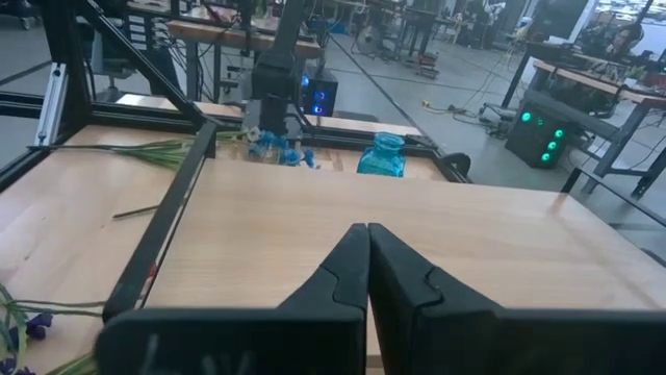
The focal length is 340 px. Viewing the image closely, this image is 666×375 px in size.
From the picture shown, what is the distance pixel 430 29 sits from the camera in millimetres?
4414

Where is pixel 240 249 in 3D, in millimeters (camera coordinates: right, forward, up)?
(-60, 219, -41)

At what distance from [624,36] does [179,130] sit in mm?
4121

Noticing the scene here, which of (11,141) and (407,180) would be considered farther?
(11,141)

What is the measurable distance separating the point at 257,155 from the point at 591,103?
3705mm

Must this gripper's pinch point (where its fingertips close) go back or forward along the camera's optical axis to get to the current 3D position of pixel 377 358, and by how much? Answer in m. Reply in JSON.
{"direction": "forward", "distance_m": 0.064}

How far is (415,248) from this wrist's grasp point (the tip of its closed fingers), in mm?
156

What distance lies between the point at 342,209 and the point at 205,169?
12.5 centimetres

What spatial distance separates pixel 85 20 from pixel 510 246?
0.707 metres

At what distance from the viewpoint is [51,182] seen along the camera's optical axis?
47.0 centimetres

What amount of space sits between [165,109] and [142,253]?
61.9 centimetres

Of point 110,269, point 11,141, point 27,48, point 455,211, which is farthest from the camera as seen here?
point 27,48

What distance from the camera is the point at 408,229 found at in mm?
272

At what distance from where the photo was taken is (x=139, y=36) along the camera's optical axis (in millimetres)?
1770

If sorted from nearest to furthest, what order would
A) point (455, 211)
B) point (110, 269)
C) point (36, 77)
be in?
point (455, 211) < point (110, 269) < point (36, 77)

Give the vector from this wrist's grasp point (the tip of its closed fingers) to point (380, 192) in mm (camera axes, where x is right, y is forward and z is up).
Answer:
(34, 206, 13)

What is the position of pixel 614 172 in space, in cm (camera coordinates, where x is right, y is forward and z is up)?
(252.9, 299.3, 11.9)

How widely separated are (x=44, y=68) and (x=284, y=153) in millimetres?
3676

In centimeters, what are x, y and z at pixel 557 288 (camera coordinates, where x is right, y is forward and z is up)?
(16.2, 24.1, -7.4)

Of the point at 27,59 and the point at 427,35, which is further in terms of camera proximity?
the point at 427,35

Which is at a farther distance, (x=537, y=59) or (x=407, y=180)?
(x=537, y=59)

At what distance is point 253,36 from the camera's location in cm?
165.6

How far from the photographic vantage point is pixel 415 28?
4.427 m

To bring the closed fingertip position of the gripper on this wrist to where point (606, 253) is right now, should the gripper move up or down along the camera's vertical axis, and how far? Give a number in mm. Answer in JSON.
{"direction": "down", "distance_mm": 41}

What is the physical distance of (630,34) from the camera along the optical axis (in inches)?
122.71

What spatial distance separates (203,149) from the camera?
0.846ft

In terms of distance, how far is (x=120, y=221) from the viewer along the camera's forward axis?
428mm
